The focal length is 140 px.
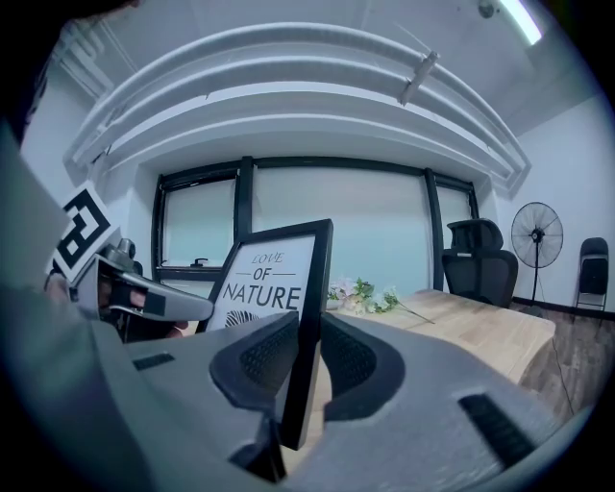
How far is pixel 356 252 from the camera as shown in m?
1.109

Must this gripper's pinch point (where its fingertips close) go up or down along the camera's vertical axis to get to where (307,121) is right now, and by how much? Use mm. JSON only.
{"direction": "up", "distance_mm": 824}

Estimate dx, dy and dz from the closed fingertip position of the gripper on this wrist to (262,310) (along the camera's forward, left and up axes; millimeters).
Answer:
(18, 36, -11)

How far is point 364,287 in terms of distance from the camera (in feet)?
1.901

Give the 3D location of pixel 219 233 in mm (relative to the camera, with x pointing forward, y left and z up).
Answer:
(1023, 699, 63)

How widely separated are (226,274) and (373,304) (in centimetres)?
65.1

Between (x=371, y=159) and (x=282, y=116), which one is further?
(x=371, y=159)

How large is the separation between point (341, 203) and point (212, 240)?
1.068m

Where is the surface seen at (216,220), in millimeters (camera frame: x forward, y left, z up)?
(1021, 729, 170)

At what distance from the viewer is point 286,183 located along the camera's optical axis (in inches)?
43.17

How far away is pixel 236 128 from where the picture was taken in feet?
2.394

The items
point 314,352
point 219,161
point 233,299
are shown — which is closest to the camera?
point 314,352

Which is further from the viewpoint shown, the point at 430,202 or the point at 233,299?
the point at 430,202

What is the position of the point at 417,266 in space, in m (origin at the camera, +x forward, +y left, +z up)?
(1.141, -0.995, -0.227)

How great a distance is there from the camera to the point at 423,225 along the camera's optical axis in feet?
3.821

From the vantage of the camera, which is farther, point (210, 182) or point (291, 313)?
point (210, 182)

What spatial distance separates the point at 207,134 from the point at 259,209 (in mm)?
668

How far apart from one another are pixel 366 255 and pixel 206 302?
1139 mm

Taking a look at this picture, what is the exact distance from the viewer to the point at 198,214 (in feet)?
3.320

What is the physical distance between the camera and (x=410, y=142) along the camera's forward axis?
0.828 m

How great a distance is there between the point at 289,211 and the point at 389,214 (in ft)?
2.784

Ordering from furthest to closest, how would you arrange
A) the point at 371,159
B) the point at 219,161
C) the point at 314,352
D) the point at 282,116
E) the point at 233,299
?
the point at 371,159 → the point at 219,161 → the point at 282,116 → the point at 233,299 → the point at 314,352

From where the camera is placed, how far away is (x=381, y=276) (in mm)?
1114

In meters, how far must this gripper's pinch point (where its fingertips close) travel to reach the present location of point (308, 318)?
0.011

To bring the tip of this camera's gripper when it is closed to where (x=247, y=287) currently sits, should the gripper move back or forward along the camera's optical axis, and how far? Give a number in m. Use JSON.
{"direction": "forward", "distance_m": 0.034}

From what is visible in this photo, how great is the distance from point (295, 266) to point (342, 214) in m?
1.050

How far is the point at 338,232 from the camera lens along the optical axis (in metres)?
1.108
